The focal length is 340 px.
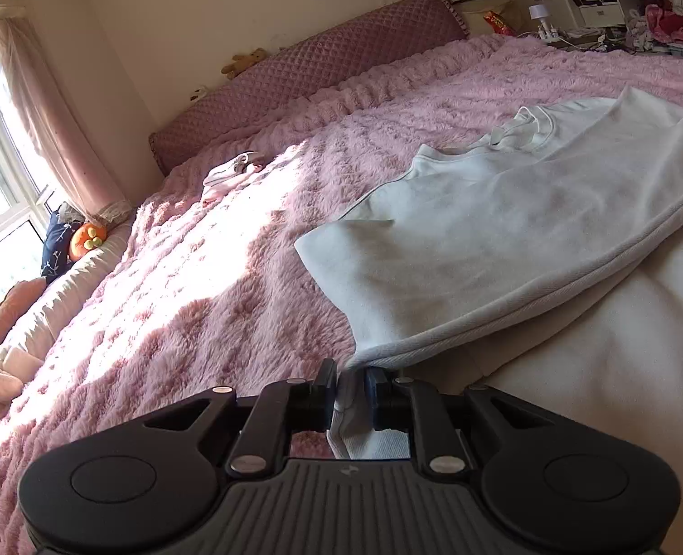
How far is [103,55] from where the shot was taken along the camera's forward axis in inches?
57.06

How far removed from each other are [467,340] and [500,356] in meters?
0.020

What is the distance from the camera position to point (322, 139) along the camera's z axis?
1.076m

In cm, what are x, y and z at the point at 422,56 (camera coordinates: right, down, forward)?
(41.1, -114.9, 145.2)

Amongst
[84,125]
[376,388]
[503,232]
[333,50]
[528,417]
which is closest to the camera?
[528,417]

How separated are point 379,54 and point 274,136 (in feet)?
2.604

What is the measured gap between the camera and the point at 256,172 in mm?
1146

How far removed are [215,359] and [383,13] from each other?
2032 mm

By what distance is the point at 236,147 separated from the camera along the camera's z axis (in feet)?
4.964

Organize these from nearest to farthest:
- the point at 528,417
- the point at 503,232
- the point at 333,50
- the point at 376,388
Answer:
the point at 528,417
the point at 376,388
the point at 503,232
the point at 333,50

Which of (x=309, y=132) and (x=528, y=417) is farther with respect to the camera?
(x=309, y=132)

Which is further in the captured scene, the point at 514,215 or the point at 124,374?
the point at 124,374

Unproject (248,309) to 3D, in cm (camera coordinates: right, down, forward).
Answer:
(-8.4, 2.8, 29.9)

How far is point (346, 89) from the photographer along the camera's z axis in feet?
4.492

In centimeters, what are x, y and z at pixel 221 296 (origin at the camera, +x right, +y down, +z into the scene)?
(-12.6, 2.0, 34.2)

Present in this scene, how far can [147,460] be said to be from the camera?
5.4 centimetres

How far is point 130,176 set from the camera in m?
1.495

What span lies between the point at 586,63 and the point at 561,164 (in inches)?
26.41

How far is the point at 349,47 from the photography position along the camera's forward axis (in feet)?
5.125

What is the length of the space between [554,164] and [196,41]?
7.690 ft

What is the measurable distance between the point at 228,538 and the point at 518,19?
7.632ft

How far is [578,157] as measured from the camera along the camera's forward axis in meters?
0.236

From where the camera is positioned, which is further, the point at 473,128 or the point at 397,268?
the point at 473,128
